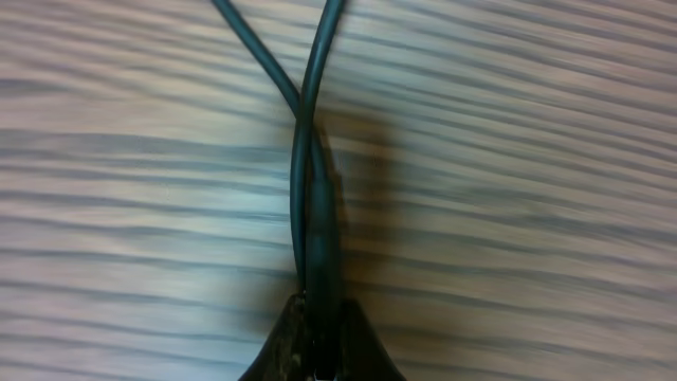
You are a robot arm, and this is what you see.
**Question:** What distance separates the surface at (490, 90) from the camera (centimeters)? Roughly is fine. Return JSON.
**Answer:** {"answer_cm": 9}

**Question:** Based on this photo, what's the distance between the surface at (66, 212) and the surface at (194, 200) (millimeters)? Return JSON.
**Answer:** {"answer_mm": 37}

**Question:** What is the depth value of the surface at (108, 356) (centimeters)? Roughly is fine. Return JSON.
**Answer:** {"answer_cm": 10}

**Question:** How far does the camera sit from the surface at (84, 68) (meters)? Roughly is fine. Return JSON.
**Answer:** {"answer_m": 0.09}

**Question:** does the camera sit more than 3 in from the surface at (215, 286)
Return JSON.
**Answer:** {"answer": true}

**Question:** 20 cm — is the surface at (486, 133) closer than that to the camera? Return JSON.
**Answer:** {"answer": true}

